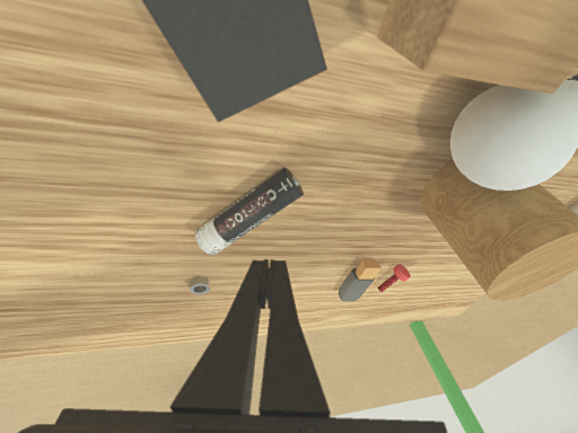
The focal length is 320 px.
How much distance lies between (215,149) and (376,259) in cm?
16.7

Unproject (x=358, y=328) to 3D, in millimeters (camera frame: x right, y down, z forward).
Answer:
(529, 855, 2400)

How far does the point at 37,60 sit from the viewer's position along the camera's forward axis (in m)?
0.115

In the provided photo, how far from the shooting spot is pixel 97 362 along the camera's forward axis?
1876 mm

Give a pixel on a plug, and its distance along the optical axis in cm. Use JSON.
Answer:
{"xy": [359, 280], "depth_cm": 25.4}

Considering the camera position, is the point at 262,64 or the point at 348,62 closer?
the point at 262,64

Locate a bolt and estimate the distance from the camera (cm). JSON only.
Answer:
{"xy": [399, 274], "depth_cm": 26.6}

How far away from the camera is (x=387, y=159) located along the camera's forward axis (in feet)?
0.614

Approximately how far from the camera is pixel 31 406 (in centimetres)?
208.1

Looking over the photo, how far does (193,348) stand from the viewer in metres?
2.030

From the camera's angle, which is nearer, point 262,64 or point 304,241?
point 262,64

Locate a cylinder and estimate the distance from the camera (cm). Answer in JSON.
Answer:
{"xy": [504, 232], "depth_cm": 16.2}

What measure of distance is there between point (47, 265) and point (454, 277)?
13.30 inches

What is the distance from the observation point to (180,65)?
0.127 metres

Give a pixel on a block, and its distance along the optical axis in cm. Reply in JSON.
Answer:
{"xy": [488, 40], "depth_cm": 10.5}

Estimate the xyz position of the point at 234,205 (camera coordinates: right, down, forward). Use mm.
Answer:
(-30, -6, 174)

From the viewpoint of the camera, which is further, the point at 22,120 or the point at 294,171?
the point at 294,171

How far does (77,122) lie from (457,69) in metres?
0.151

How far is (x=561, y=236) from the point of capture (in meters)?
0.148

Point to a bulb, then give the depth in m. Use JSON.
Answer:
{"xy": [516, 135], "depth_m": 0.137}

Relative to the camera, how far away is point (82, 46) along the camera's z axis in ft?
0.378

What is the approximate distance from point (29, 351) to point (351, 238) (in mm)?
260

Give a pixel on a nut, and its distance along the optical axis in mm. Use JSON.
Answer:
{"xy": [199, 288], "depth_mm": 229}
